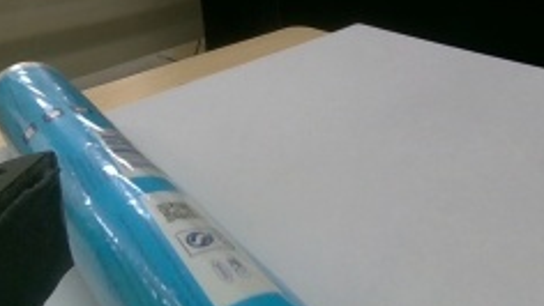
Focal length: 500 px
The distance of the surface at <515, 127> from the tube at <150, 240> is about 12.8 inches.
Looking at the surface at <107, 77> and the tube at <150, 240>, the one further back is the surface at <107, 77>.
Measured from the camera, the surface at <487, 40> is 32.8 inches away.
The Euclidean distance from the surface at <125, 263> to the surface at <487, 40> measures 31.4 inches.
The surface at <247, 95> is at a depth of 18.0 inches.
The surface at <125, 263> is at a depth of 7.5 inches.
